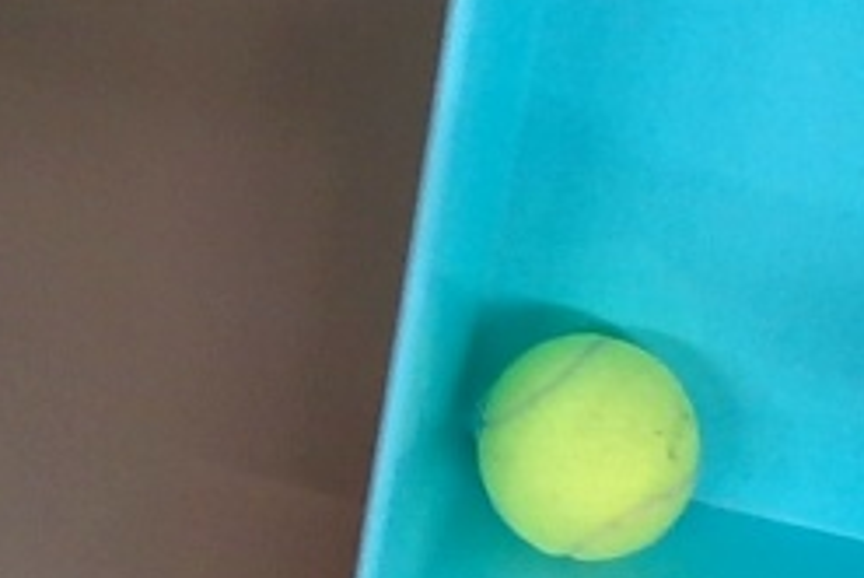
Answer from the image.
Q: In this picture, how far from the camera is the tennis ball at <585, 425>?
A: 15 in.
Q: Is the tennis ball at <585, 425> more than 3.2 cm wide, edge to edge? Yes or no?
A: Yes.
